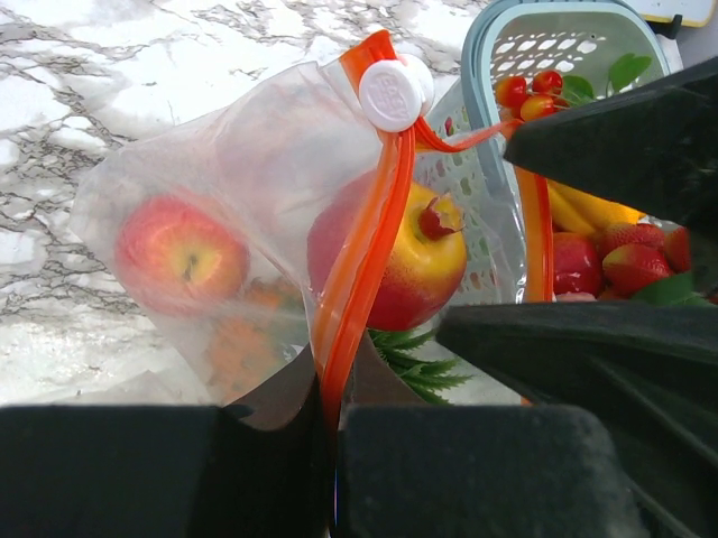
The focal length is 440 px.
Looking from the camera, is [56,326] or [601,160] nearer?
[601,160]

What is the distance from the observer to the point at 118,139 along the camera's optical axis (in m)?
0.33

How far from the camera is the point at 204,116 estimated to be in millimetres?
363

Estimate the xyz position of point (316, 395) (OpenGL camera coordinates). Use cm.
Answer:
(-0.9, -2.4, -8.6)

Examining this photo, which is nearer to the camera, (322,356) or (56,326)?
(322,356)

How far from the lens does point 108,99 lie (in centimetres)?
33.5

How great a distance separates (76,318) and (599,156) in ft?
1.08

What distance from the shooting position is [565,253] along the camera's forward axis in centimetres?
33.6

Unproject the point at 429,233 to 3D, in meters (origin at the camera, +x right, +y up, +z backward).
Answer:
(0.027, 0.017, -0.177)

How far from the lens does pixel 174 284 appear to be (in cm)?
31.5

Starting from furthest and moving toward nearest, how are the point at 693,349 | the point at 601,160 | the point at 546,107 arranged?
1. the point at 546,107
2. the point at 601,160
3. the point at 693,349

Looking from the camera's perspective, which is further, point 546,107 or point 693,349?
point 546,107

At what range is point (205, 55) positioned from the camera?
0.37m

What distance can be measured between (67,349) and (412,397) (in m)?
0.31

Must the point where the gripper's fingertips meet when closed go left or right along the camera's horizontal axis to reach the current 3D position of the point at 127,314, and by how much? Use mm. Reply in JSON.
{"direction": "left", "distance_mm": 164}

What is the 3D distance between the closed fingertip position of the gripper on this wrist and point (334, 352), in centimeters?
4.2

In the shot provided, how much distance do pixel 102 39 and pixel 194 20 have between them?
0.07m

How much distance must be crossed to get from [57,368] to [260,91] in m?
0.26

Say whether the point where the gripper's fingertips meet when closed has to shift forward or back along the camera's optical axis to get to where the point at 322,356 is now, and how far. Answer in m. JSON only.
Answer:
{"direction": "back", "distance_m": 0.045}

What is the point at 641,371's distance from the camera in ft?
0.30

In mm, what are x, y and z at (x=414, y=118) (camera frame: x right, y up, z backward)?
(12, 37, -103)

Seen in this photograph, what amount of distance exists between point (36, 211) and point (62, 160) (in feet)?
0.14

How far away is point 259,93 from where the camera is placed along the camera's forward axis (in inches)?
14.60

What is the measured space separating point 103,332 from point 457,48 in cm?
44.6

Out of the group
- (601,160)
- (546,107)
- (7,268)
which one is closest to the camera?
(601,160)

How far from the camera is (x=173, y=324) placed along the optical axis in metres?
0.32

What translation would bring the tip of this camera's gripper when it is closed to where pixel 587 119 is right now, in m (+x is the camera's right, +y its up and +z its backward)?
(0.087, 0.074, -0.006)
